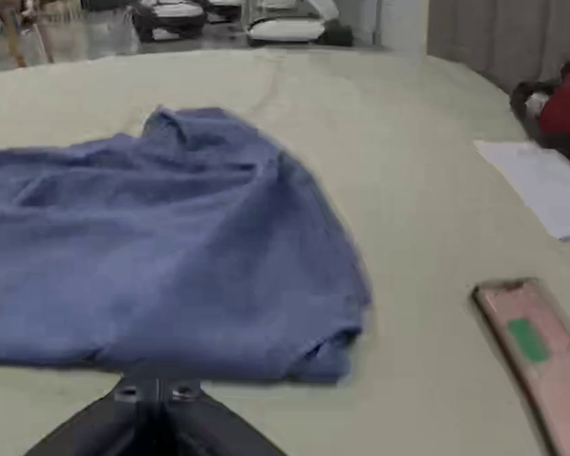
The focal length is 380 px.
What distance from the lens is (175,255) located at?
27.1cm

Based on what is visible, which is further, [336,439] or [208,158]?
[208,158]

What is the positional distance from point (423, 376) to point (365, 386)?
4.1 cm

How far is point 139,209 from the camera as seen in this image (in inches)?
12.72

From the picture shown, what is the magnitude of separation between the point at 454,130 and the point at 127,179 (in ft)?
1.55

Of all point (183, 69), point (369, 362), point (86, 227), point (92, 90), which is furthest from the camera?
point (183, 69)

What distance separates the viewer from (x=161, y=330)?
0.22m

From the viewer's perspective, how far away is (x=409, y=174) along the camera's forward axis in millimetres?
429

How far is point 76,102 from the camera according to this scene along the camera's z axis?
0.59 metres

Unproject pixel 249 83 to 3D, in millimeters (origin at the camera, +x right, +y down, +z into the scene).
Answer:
(-57, -270, 688)

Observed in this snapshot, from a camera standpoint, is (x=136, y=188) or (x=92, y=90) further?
(x=92, y=90)

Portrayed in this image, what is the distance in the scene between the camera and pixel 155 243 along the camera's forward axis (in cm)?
28.6

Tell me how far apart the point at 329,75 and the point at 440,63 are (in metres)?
0.41

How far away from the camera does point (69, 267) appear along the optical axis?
0.832ft

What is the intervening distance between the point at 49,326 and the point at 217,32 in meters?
4.13

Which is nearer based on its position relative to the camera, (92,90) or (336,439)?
(336,439)

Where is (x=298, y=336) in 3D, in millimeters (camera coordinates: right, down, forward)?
(10, 65, 230)

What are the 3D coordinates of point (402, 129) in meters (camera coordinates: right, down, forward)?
(0.174, -0.135, 0.535)

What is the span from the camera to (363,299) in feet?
0.88

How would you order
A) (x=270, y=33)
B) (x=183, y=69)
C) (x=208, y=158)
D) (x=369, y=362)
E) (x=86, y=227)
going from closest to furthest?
(x=369, y=362) → (x=86, y=227) → (x=208, y=158) → (x=183, y=69) → (x=270, y=33)

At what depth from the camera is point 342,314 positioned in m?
0.25

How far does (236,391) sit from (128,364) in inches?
2.53

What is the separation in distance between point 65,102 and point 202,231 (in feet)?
1.58
